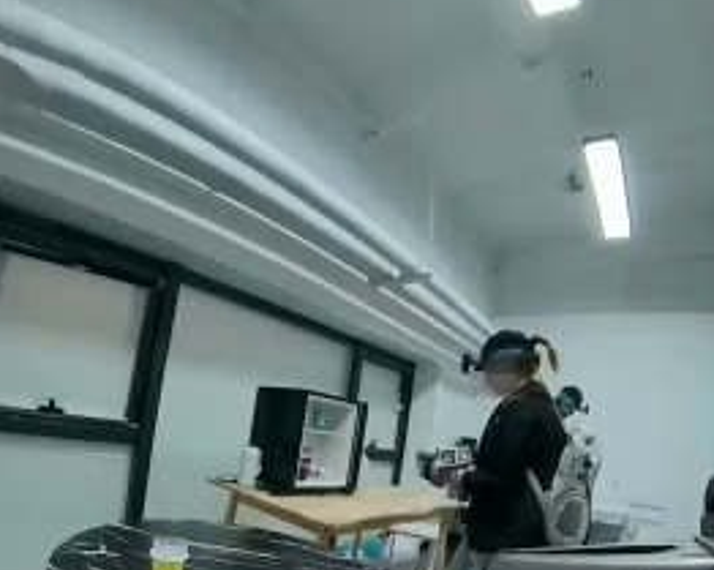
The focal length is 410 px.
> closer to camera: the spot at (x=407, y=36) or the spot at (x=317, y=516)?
the spot at (x=317, y=516)
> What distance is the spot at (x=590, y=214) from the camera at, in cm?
413 cm
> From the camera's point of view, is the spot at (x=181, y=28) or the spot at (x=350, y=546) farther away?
the spot at (x=350, y=546)
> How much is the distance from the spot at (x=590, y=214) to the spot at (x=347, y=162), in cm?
270 cm
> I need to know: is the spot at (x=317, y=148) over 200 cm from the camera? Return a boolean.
true
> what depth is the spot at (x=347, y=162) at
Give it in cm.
285 cm
